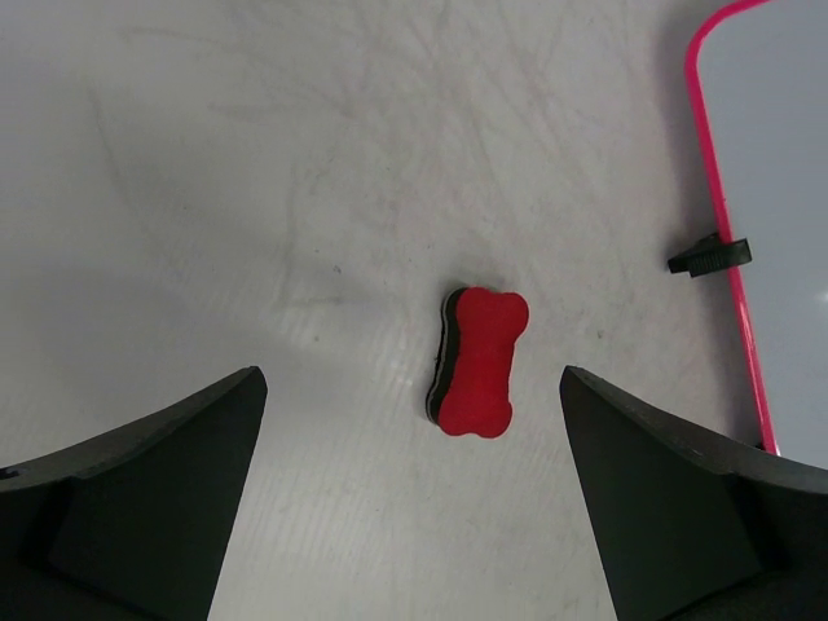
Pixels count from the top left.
From the camera's viewpoint, should the pink strip be moved left or right to close the sideways gap to the red eraser? Return JSON.
=> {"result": "left"}
If a horizontal line swept down the image from its top edge, which would it touch first, the pink strip or the red eraser? Return JSON.
=> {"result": "the pink strip"}
Would a coin placed midway between the pink strip and the red eraser be on the right of the red eraser in the photo? Return JSON.
=> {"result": "yes"}
Tearing strips off a print of this image starting at its top, which of the pink strip or the red eraser is torn away first? Return JSON.
=> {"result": "the pink strip"}
